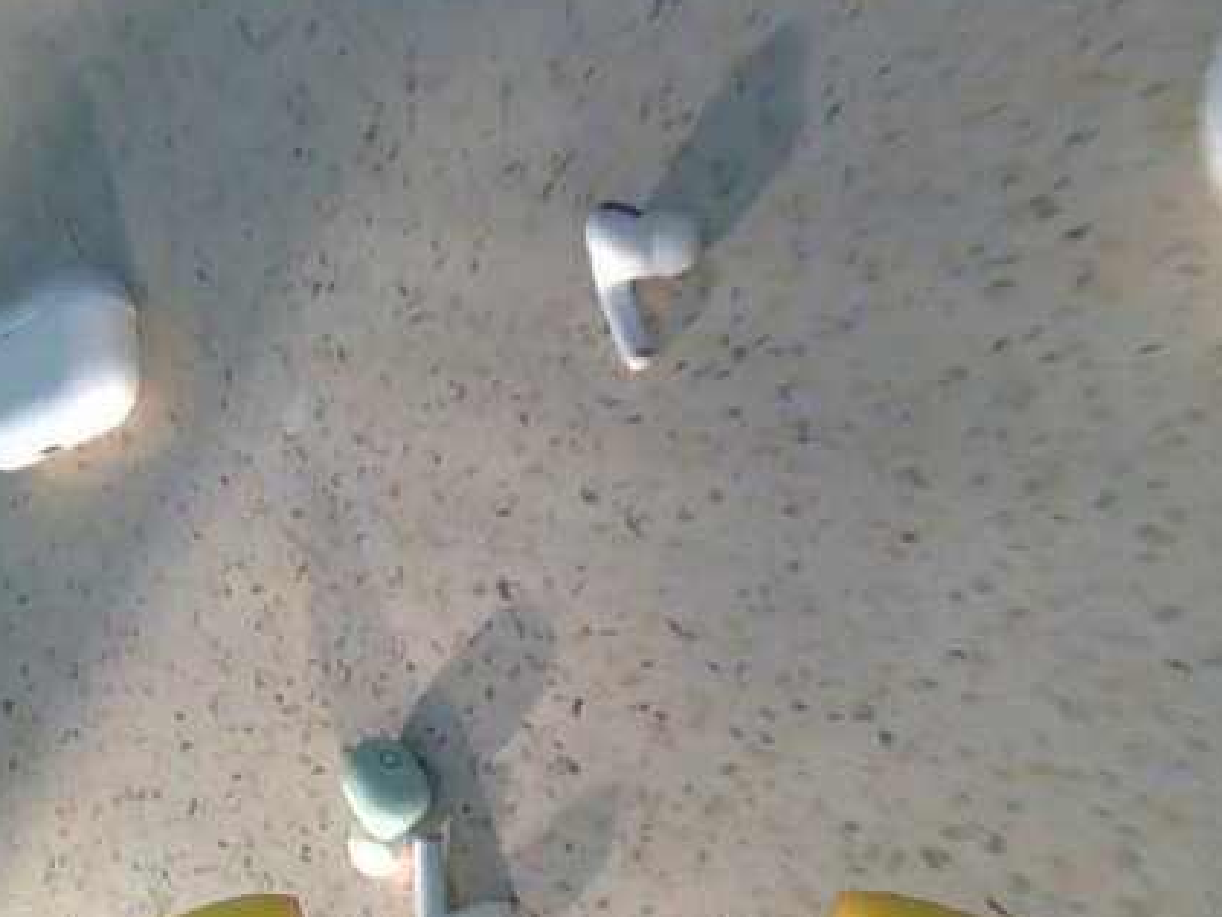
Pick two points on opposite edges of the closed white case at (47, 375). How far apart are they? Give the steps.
Physical size ≈ 4.1 cm
Endpoints: (12, 304), (81, 441)
Apparent size = √((81 - 12)² + (441 - 304)²) = 153 px
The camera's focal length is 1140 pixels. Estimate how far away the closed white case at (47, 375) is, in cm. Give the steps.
Depth = focal length · physical size / apparent size = 1140 · 4.1 / 153 = 30.5 cm
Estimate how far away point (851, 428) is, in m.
0.207
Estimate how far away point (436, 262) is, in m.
0.257
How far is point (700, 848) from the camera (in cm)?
20.9
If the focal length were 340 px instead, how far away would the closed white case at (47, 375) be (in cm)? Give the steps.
Depth = focal length · physical size / apparent size = 340 · 4.1 / 153 = 9.1 cm
